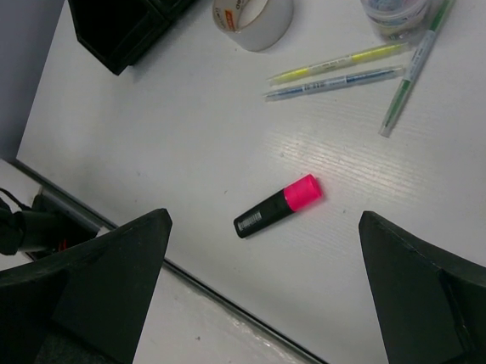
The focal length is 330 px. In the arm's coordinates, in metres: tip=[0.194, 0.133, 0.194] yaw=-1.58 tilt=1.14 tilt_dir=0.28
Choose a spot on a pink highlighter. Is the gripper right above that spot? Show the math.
Pink highlighter: pixel (278, 205)
Going straight down, the gripper lands at: (373, 228)
Gap right in the image ≈ -0.091 m
Gap up in the image ≈ 0.023 m
Image right, in the arm's axes = (cos(yaw), sin(yaw)) = (cos(-1.58), sin(-1.58)) = (-0.009, -1.000)
Image up, in the arm's axes = (-sin(yaw), cos(yaw)) = (1.000, -0.009)
Move = gap right * image right + gap up * image up = -0.091 * (-0.009, -1.000) + 0.023 * (1.000, -0.009) = (0.024, 0.091) m
Goal = tip + move = (0.194, 0.133) + (0.024, 0.091) = (0.218, 0.224) m
Distance to move = sqrt(0.024^2 + 0.091^2) = 0.094 m
Lined up (within 0.02 m)? 0.094 >= 0.02, so no
